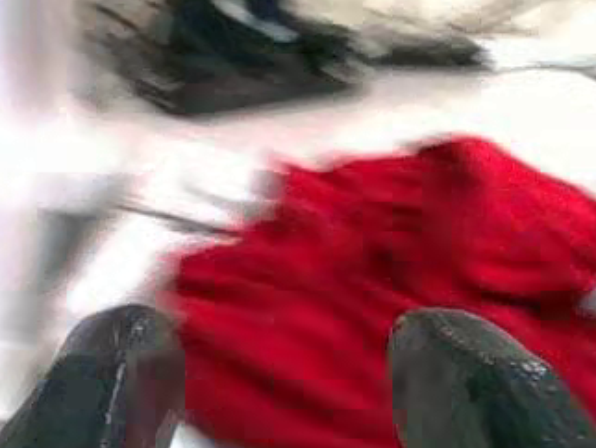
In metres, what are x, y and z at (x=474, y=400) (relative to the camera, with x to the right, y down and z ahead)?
(0.017, 0.017, 0.073)

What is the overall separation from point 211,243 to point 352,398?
0.131 meters

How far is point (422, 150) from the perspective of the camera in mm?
401

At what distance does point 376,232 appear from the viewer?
0.374m

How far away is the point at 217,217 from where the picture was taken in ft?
1.579

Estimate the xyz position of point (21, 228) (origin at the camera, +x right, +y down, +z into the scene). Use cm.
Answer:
(-15.2, 0.3, 40.0)

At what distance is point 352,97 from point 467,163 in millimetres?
463

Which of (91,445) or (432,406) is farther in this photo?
(432,406)

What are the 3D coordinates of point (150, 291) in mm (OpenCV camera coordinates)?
(-84, 39, 420)

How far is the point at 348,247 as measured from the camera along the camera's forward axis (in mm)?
369

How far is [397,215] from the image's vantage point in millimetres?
377

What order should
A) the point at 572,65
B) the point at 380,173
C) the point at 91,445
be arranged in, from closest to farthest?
the point at 91,445 < the point at 380,173 < the point at 572,65

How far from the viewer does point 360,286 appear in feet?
1.132

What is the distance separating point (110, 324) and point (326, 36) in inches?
30.54

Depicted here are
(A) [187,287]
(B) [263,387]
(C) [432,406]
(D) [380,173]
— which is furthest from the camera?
(D) [380,173]

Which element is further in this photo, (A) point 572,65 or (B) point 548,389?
(A) point 572,65

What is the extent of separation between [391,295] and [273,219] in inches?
4.60

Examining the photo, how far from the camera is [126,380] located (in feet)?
0.237

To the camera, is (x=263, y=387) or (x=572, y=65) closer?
(x=263, y=387)

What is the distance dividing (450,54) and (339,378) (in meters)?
0.780

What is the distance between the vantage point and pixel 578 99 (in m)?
0.858

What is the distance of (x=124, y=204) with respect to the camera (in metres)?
0.561

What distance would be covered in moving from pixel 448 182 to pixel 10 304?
0.231 metres
